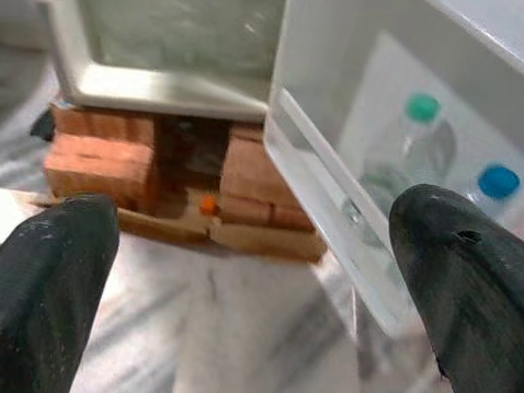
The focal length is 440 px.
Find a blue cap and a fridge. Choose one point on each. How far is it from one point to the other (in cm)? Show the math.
Blue cap: pixel (499, 180), depth ≈ 35.4 cm
Fridge: pixel (169, 92), depth ≈ 82.1 cm
Gap across the image ≈ 37.4 cm
Depth gap = 82.1 - 35.4 = 46.7 cm
Straight-line distance = √(gap across the image² + depth gap²) = √(37.4² + 46.7²) = 59.8 cm
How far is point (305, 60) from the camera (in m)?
0.537
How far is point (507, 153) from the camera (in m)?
0.357
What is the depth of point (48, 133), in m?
1.060
